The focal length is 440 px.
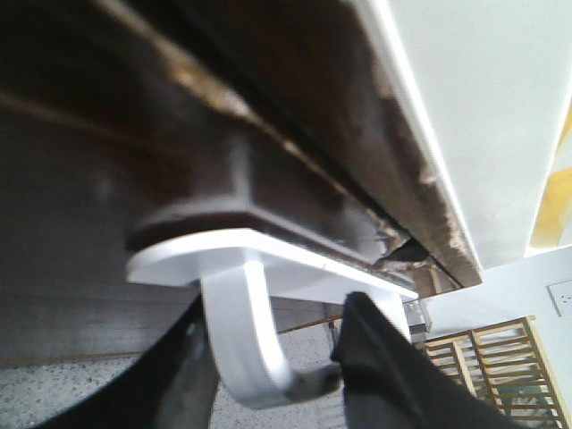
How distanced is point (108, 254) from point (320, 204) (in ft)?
0.140

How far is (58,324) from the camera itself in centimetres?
13.9

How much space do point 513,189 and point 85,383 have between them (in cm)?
23.7

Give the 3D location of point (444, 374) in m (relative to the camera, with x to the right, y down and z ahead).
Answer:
(0.027, 0.031, 0.077)

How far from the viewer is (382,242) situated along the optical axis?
0.429 ft

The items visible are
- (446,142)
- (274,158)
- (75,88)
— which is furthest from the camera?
(446,142)

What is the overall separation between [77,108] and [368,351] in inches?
2.87

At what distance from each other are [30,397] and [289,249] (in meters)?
0.191

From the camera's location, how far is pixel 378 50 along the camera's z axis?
5.1 centimetres

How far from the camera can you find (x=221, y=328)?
0.313ft

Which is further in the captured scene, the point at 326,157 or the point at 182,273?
the point at 182,273

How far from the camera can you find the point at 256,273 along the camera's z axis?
9.8 cm

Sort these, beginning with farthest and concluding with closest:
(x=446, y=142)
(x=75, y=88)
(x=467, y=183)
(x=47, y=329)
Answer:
(x=47, y=329)
(x=467, y=183)
(x=446, y=142)
(x=75, y=88)

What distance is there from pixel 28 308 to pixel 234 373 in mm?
58

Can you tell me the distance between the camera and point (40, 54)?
0.040m

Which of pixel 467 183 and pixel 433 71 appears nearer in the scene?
pixel 433 71

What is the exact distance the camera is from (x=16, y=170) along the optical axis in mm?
54

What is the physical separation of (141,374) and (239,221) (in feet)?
0.103

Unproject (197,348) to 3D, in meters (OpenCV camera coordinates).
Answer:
(-0.017, 0.029, 0.084)

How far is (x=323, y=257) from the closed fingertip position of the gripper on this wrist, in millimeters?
20

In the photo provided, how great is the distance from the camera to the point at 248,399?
0.310ft

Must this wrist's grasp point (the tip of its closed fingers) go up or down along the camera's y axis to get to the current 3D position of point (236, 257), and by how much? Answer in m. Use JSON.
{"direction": "up", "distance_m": 0.020}

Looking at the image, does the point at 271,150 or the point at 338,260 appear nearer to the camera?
the point at 271,150

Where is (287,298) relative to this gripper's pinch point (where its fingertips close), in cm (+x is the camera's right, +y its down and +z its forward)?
(0.1, 1.0, 7.0)

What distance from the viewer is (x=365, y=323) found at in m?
0.094

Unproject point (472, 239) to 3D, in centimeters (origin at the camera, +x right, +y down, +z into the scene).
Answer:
(7.8, 1.8, 18.7)

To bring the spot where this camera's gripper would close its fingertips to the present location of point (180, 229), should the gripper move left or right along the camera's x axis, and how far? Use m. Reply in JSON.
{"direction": "left", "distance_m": 0.019}
